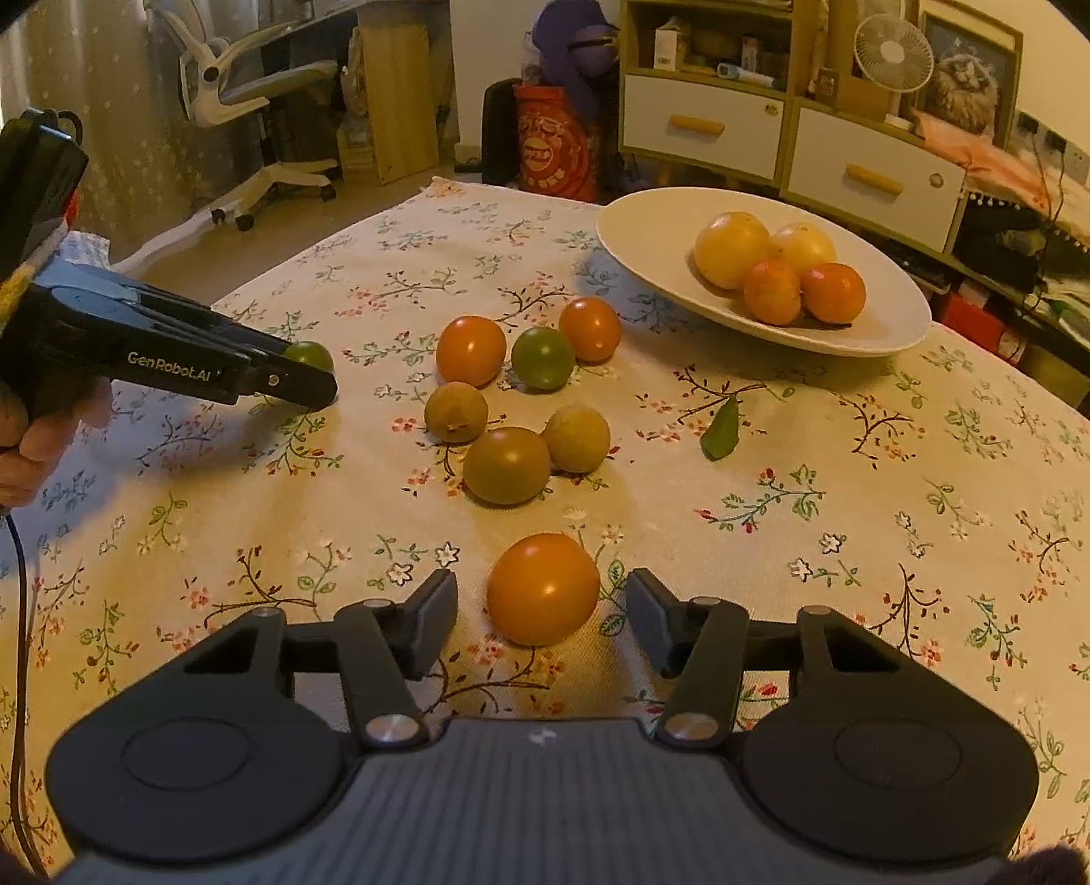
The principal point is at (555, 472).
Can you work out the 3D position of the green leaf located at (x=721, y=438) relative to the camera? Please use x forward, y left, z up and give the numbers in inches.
[8.2, -3.1, 0.4]
